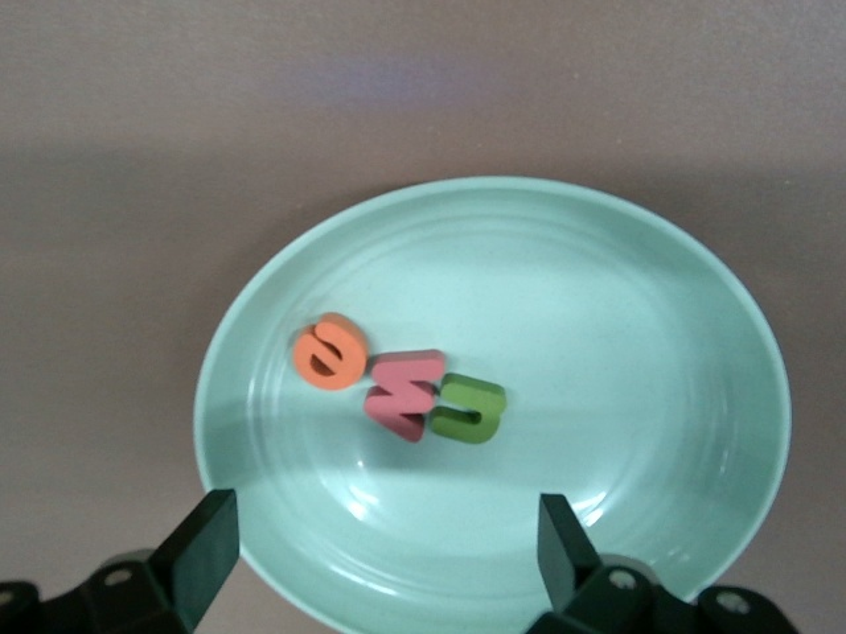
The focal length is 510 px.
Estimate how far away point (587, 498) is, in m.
0.204
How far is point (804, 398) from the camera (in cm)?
18.7
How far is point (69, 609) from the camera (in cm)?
10.1
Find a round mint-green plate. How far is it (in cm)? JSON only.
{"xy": [632, 355], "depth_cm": 17.7}
